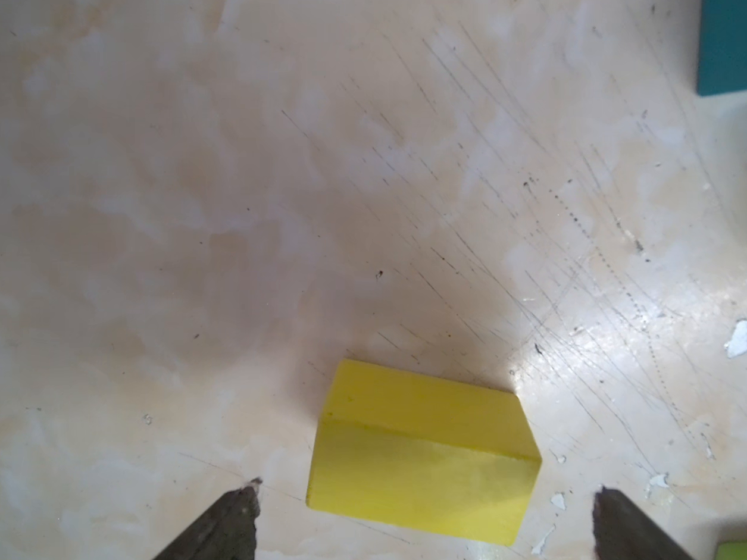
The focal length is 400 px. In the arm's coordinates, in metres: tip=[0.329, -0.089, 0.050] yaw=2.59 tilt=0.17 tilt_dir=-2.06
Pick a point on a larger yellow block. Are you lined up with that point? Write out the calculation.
Larger yellow block: at (425, 451)
Going straight down, the gripper lands at: (416, 482)
Gap right in the image ~ 0.003 m
Gap up in the image ~ 0.009 m
Image right, in the arm's axes = (cos(yaw), sin(yaw)) = (cos(2.59), sin(2.59)) = (-0.852, 0.524)
Image up, in the arm's axes = (-sin(yaw), cos(yaw)) = (-0.524, -0.852)
Move = gap right * image right + gap up * image up = 0.003 * (-0.852, 0.524) + 0.009 * (-0.524, -0.852) = (-0.007, -0.006) m
New position = tip + move = (0.329, -0.089) + (-0.007, -0.006) = (0.322, -0.095) m
Distance to move = sqrt((-0.007)**2 + (-0.006)**2) = 0.009 m
Lined up (within 0.02 m)? 0.009 < 0.02, so yes
